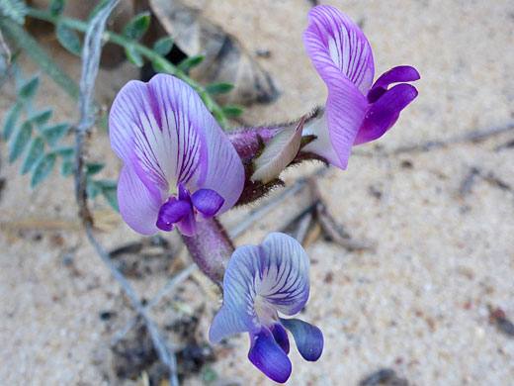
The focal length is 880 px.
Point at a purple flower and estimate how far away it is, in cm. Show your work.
Pixel: (170, 157)
Opposite edges: (142, 82), (194, 233)
Span in pixels = √((194 − 142)² + (233 − 82)²) = 160 px
Physical span ≈ 1.8 cm
Depth = focal length × physical span / span in pixels = 880 × 1.8 / 160 = 9.9 cm
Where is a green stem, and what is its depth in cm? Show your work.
Pixel: (141, 50)
Opposite edges: (29, 7), (228, 126)
Span in pixels = √((228 − 29)² + (126 − 7)²) = 232 px
Physical span ≈ 3.8 cm
Depth = focal length × physical span / span in pixels = 880 × 3.8 / 232 = 14.4 cm
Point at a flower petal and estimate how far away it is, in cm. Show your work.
Pixel: (339, 78)
Opposite edges: (335, 9), (343, 167)
Span in pixels = √((343 − 335)² + (167 − 9)²) = 158 px
Physical span ≈ 1.8 cm
Depth = focal length × physical span / span in pixels = 880 × 1.8 / 158 = 10.0 cm
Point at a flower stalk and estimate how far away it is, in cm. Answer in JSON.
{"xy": [211, 249], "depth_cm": 10.8}
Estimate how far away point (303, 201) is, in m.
0.172
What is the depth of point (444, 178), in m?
0.179
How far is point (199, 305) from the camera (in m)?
0.154
